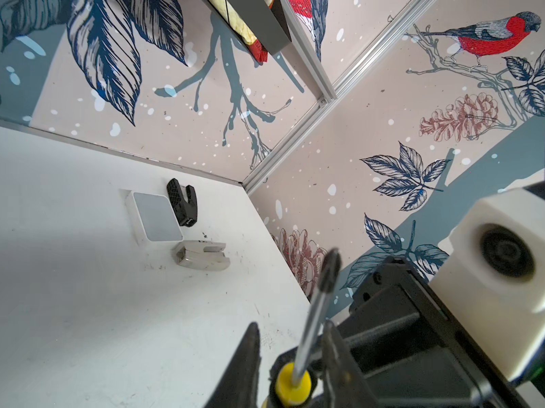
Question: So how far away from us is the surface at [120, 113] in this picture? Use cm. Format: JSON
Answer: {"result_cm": 47.7}

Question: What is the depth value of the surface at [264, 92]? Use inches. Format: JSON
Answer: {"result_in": 24.4}

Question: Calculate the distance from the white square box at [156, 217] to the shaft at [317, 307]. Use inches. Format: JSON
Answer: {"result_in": 16.4}

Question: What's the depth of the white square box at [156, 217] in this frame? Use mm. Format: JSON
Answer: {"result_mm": 422}

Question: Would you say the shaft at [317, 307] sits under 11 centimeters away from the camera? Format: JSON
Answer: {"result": true}

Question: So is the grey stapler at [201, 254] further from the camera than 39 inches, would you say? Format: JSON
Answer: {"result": false}

